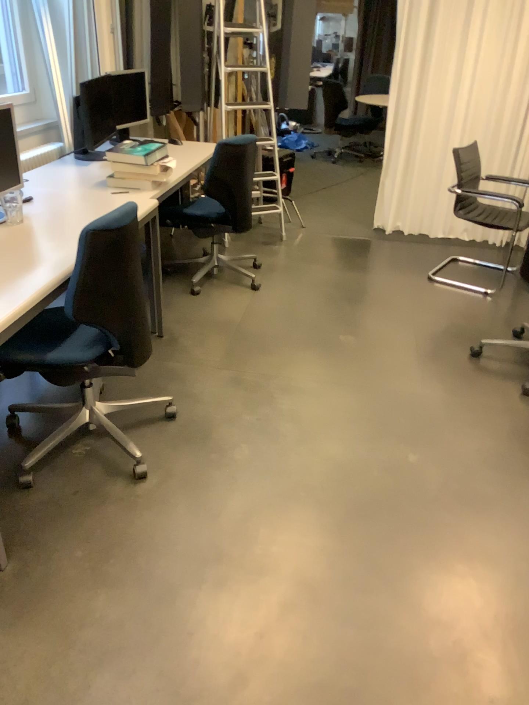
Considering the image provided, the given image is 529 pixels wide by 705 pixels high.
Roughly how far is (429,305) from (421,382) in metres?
0.96

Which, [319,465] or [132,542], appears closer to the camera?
[132,542]

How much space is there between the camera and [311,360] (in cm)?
296

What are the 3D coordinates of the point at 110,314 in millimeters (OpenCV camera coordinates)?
(-515, -104, 1959)

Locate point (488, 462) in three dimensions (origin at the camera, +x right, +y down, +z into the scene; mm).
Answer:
(880, 462, 2287)

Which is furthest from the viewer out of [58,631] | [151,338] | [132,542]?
[151,338]

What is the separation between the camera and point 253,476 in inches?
85.4

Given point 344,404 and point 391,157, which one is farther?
point 391,157

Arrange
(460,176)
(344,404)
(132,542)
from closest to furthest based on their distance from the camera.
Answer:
1. (132,542)
2. (344,404)
3. (460,176)

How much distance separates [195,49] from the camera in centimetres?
409

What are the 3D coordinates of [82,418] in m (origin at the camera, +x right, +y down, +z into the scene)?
(-0.73, 0.30, 2.35)

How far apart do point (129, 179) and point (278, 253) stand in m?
1.62

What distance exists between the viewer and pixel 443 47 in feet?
14.0

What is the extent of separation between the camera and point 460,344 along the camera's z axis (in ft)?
10.4

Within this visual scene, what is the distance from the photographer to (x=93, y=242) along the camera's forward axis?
1.79 meters

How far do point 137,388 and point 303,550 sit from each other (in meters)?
1.15

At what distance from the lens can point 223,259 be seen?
13.8 ft

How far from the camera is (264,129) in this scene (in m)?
4.42

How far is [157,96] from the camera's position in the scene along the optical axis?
13.7 ft

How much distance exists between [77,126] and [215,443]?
107 inches

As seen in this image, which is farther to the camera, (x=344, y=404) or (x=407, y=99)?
(x=407, y=99)

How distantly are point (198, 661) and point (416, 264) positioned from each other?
11.0ft

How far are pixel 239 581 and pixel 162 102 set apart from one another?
3541mm
